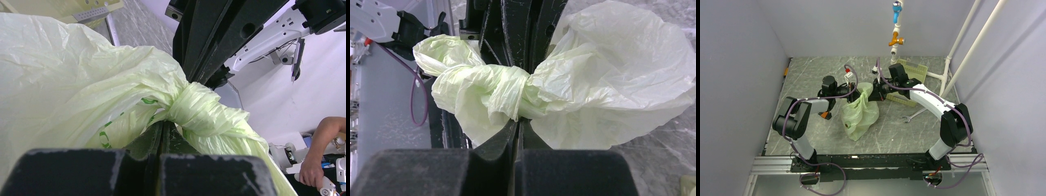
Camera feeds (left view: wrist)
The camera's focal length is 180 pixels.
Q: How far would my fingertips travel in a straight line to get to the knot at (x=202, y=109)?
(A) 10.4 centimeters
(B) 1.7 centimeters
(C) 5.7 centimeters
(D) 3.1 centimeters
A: (C) 5.7 centimeters
